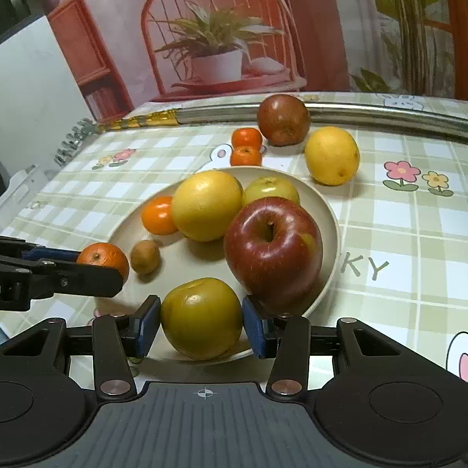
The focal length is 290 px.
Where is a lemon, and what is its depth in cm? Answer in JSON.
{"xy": [331, 152], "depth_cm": 23.3}
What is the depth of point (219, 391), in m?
0.056
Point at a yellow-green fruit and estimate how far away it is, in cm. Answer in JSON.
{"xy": [200, 314], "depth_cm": 12.7}
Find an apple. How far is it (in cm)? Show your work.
Pixel: (272, 241)
Endpoints: (235, 217), (315, 282)
Span in pixels = √((315 − 235)² + (282 − 217)²) = 103 px
Actual span ≈ 6.0 cm
Depth = focal length × actual span / span in pixels = 290 × 6.0 / 103 = 16.9 cm
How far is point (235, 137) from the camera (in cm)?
33.5
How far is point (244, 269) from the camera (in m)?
0.155
